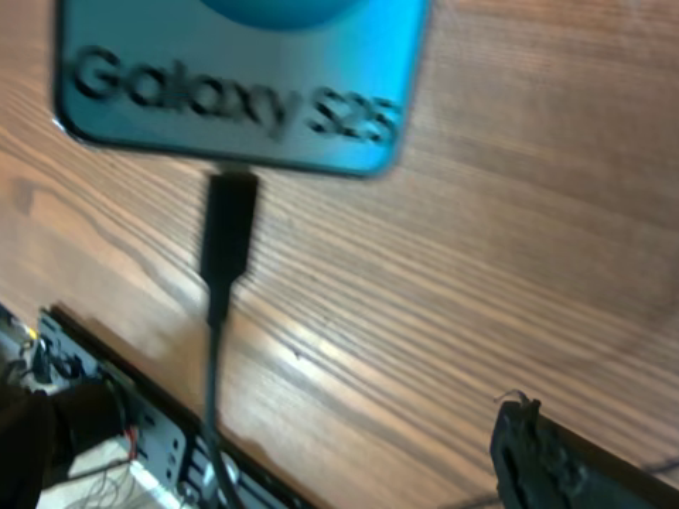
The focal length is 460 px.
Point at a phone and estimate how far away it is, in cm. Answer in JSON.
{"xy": [255, 82], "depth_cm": 8.6}
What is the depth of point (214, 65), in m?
0.083
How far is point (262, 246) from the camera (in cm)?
34.2
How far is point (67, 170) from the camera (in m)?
0.471
